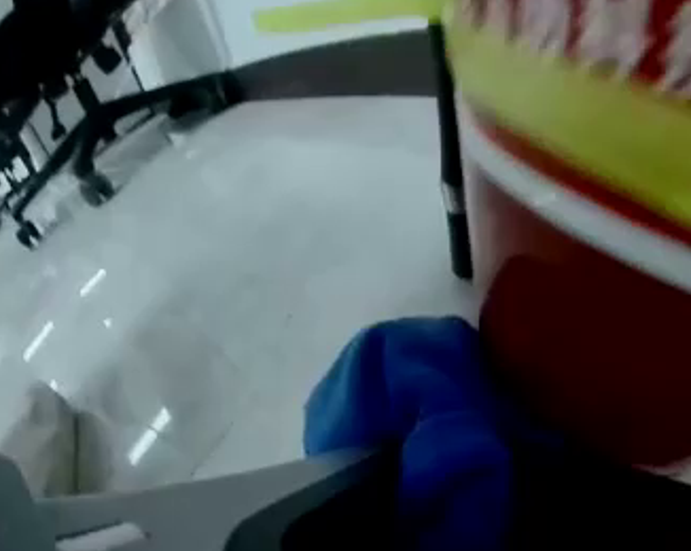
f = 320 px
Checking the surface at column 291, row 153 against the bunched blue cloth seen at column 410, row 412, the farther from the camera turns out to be the surface at column 291, row 153.
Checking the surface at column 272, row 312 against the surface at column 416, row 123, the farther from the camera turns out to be the surface at column 416, row 123.
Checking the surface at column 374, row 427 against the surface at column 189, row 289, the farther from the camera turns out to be the surface at column 189, row 289.
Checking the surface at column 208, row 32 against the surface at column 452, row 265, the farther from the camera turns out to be the surface at column 208, row 32.
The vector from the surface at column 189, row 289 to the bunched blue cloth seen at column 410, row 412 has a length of 0.246 m.
